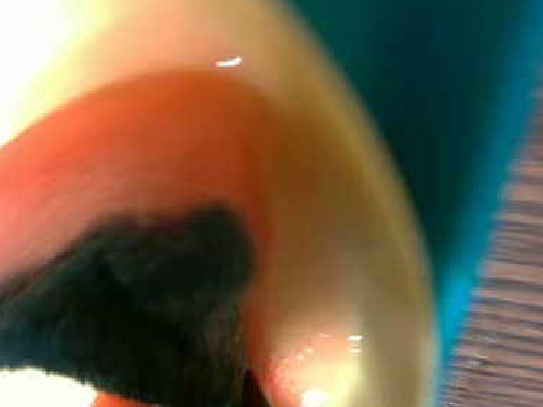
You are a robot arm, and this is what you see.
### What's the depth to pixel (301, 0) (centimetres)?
roughly 7.1 cm

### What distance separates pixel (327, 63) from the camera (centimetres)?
roughly 7.5 cm

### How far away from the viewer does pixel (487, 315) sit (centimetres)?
roughly 9.4 cm

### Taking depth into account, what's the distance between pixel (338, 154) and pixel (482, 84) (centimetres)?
roughly 2.3 cm

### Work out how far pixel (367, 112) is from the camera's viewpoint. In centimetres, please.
roughly 7.8 cm

